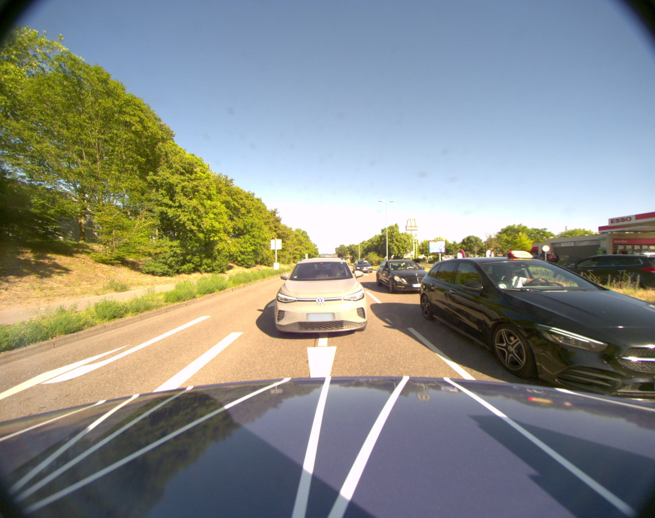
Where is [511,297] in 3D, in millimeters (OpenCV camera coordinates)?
(3464, 672, 4360)

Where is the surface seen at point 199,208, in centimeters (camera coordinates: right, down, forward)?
(-814, -330, 1442)

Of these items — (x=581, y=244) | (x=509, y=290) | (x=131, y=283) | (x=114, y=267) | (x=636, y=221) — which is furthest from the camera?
(x=581, y=244)

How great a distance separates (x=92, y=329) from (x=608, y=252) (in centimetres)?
5556

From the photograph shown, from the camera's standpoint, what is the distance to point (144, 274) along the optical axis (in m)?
14.1

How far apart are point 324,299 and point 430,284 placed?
2.81m

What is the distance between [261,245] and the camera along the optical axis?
31.6 m

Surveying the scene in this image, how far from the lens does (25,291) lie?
27.3 feet

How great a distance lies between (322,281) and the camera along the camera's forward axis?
5.31 m

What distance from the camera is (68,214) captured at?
10809 mm

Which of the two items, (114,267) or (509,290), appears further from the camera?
(114,267)

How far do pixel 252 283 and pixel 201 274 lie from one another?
6.11m

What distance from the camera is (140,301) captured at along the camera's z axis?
27.0 ft

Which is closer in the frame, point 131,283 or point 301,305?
point 301,305

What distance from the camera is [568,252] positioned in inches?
1584

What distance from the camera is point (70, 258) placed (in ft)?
39.7

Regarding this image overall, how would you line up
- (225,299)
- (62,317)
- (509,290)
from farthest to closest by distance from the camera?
1. (225,299)
2. (62,317)
3. (509,290)

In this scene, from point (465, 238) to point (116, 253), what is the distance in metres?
72.3

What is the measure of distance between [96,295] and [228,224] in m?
12.9

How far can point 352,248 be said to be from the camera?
7106cm

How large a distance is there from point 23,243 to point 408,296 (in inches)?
726

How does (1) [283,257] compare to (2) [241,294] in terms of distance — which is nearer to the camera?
(2) [241,294]

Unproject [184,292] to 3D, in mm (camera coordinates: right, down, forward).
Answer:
(-5637, 1206, 9013)
